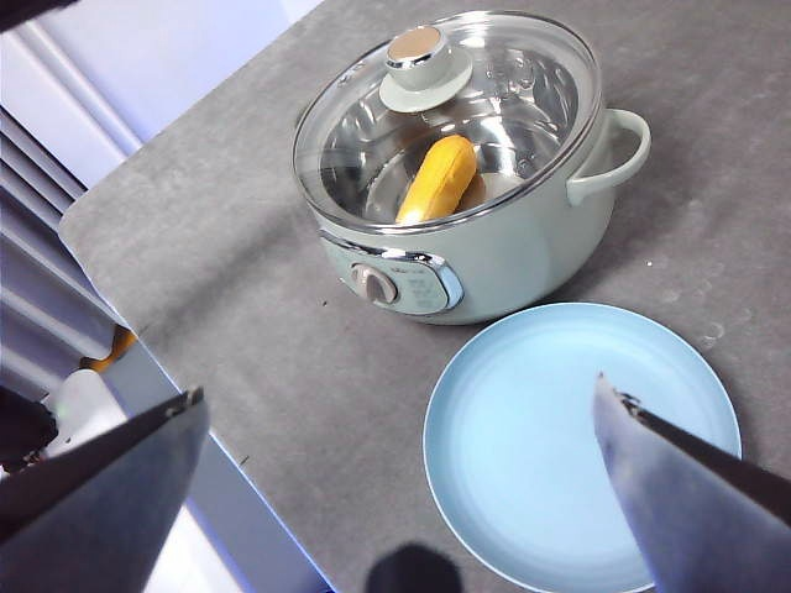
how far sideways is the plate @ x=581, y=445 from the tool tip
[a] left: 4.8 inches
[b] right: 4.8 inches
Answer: b
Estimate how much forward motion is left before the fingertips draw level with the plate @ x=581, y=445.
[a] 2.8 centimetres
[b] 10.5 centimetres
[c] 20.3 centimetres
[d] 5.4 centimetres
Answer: c
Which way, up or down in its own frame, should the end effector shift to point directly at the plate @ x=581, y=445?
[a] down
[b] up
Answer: a
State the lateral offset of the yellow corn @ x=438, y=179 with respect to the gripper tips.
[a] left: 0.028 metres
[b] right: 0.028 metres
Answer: b
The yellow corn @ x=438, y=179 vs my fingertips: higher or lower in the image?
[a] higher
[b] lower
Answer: a
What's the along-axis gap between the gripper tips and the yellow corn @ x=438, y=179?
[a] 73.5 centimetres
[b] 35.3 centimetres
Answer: b
